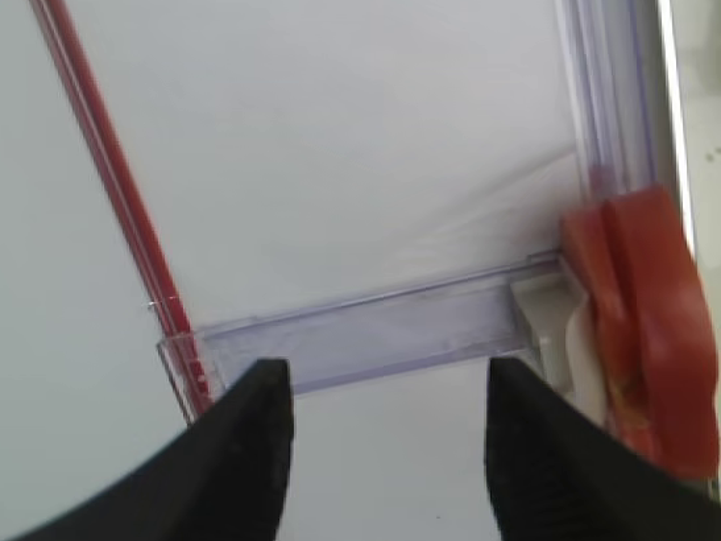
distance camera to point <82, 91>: 0.220 metres
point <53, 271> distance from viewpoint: 0.245 metres
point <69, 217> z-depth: 0.237 metres
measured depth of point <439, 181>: 0.223 metres
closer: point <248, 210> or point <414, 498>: point <248, 210>
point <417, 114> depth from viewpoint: 0.215 metres
